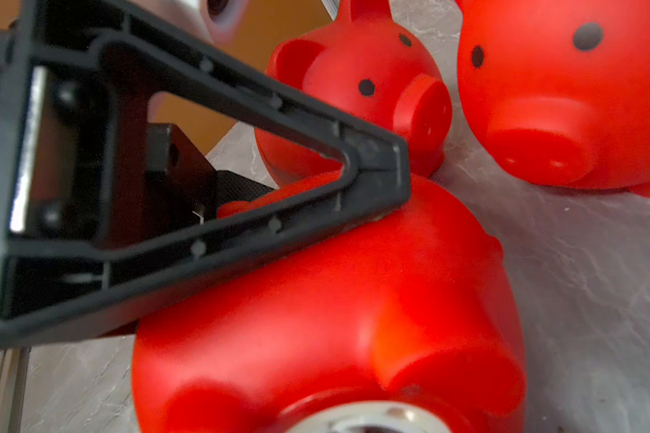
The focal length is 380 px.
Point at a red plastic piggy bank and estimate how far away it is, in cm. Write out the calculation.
Pixel: (368, 332)
Endpoints: (137, 413), (523, 360)
Size in the image = sqrt((523 - 137)^2 + (413 - 360)^2) = 390 px
Actual size ≈ 8.4 cm
Depth = focal length * actual size / size in the image = 380 * 8.4 / 390 = 8.2 cm
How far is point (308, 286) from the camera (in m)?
0.08
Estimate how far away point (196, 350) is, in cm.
8.1
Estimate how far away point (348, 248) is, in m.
0.09
